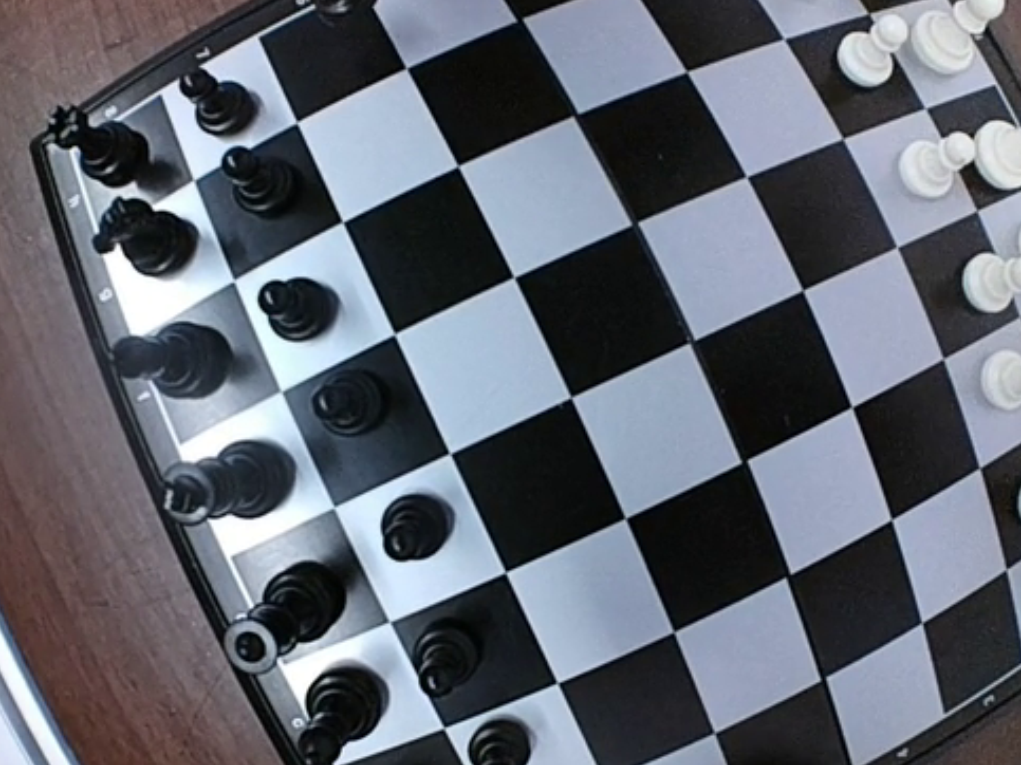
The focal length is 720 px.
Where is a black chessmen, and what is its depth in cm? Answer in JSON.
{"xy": [294, 307], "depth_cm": 15.5}
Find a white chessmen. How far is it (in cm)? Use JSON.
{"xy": [1003, 159], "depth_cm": 14.5}
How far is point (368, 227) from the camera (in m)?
0.168
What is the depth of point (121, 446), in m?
0.195
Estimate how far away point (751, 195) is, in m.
0.159
